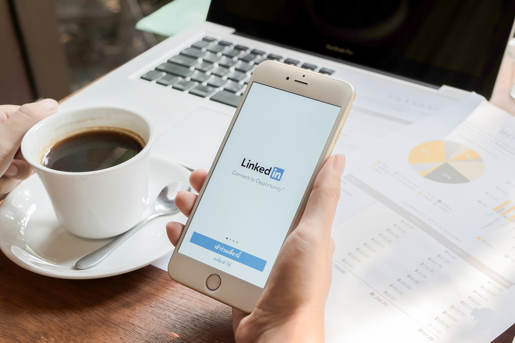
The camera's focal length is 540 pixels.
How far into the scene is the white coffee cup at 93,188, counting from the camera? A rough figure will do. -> The white coffee cup at 93,188 sits about 36 cm away.
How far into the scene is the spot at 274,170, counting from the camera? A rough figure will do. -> The spot at 274,170 sits about 36 cm away.
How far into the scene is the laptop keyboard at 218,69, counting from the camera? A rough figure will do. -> The laptop keyboard at 218,69 sits about 56 cm away.
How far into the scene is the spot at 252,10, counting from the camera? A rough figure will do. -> The spot at 252,10 sits about 60 cm away.
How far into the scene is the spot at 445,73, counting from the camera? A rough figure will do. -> The spot at 445,73 sits about 54 cm away.
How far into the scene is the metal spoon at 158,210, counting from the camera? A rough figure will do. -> The metal spoon at 158,210 sits about 40 cm away.
